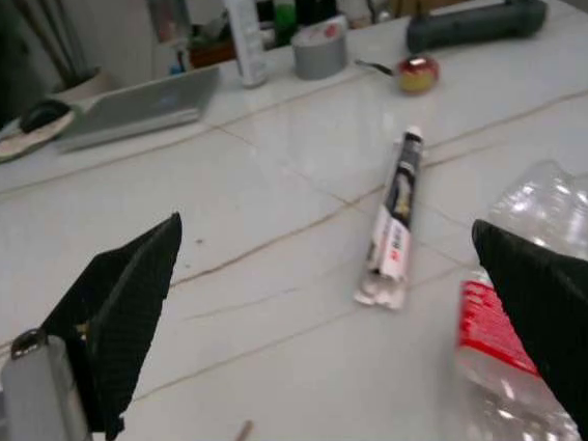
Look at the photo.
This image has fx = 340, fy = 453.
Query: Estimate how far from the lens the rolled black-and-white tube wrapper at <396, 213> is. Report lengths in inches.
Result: Around 12.3 inches.
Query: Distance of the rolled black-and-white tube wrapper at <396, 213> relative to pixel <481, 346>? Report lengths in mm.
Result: roughly 127 millimeters
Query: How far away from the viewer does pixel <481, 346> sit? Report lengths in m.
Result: Close to 0.202 meters.
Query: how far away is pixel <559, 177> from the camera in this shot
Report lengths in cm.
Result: Roughly 25.3 centimeters.
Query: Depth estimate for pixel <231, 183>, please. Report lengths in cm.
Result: Somewhere near 45.4 centimeters.
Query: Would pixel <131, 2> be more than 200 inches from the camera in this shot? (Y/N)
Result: N
